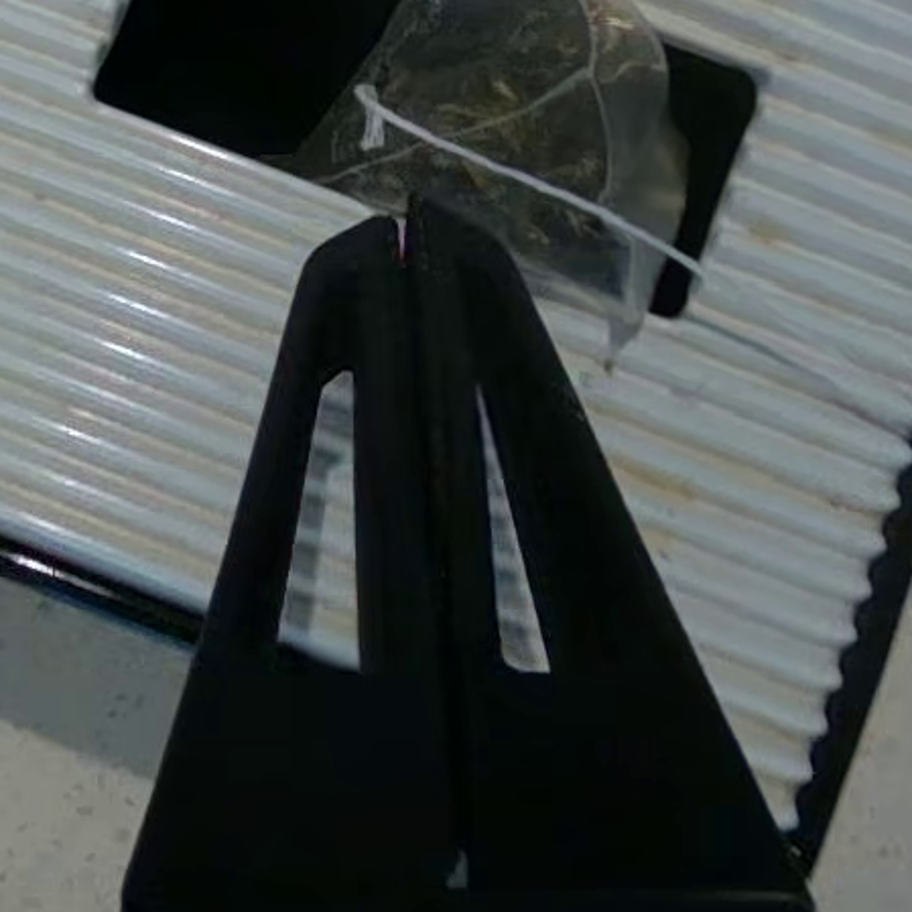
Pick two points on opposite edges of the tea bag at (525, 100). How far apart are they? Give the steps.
True size ≈ 3.8 cm
Edge pixels: (393, 10), (682, 207)
Size in the image = √((682 - 393)² + (207 - 10)²) = 350 px
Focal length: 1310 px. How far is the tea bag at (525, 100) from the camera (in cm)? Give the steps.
Depth = focal length · true size / size in the image = 1310 · 3.8 / 350 = 14.2 cm
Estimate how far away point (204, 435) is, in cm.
13.5
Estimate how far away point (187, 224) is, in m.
0.137
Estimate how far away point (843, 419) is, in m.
0.136
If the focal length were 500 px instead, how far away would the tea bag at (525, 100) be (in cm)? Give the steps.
Depth = focal length · true size / size in the image = 500 · 3.8 / 350 = 5.4 cm
